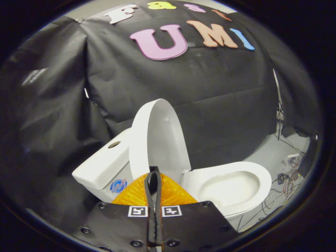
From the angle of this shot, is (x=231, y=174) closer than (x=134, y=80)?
Yes

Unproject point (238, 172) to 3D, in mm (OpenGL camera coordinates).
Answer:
(319, -230, -400)

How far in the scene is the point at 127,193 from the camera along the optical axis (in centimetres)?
8.1

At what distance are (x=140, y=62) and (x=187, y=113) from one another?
16.98 inches

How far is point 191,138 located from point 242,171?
0.392 meters

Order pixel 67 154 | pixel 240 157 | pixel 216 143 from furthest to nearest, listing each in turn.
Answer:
pixel 240 157
pixel 216 143
pixel 67 154

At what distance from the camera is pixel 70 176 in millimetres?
237

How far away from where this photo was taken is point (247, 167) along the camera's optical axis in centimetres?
37.6

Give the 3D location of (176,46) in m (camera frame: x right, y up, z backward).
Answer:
(0.065, 0.510, -0.493)

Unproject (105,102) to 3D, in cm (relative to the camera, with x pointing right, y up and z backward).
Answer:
(-35.1, 15.5, -57.6)

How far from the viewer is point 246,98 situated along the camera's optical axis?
0.626 metres

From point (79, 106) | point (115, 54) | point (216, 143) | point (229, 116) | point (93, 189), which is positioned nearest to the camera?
point (93, 189)

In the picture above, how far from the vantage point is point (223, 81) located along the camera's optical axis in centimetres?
58.3

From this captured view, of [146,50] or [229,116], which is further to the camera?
[229,116]

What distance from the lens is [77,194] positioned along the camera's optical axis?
222 mm

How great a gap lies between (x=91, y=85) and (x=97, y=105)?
0.478ft

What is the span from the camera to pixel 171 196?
3.30 inches

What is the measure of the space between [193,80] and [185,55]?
0.182 m

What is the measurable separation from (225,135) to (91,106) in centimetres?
84.6

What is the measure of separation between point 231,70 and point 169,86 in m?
0.425

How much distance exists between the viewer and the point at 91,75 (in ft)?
1.658

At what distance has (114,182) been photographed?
7.79 inches

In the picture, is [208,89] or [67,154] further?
[208,89]
